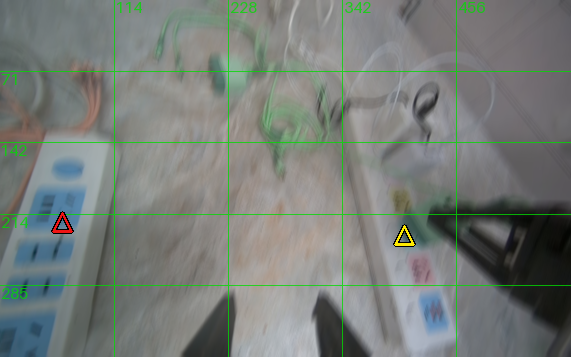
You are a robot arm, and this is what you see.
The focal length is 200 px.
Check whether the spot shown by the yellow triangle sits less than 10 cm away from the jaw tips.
no
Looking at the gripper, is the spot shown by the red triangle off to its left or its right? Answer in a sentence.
Measured against the claw, the spot shown by the red triangle lies left.
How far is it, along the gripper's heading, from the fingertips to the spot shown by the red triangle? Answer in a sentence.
The forward distance from the fingertips along the gripper's axis to the spot shown by the red triangle is 7.8 cm.
